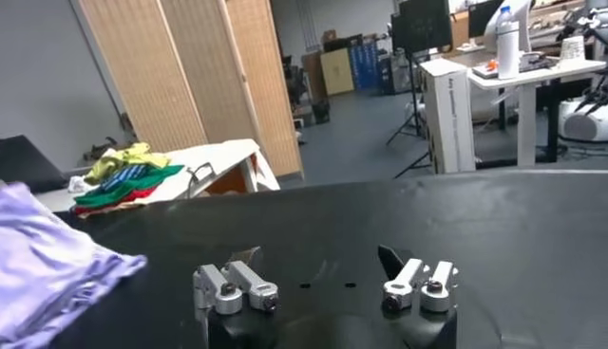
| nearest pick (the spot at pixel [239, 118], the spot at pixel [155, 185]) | the spot at pixel [155, 185] |
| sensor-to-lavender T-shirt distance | 46 centimeters |
